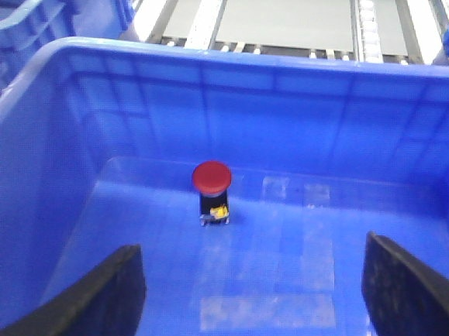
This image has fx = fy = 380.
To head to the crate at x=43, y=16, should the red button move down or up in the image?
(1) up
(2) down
1
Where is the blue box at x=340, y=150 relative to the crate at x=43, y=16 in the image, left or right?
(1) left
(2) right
2
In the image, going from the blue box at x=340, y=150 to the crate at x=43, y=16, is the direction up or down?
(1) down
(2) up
2
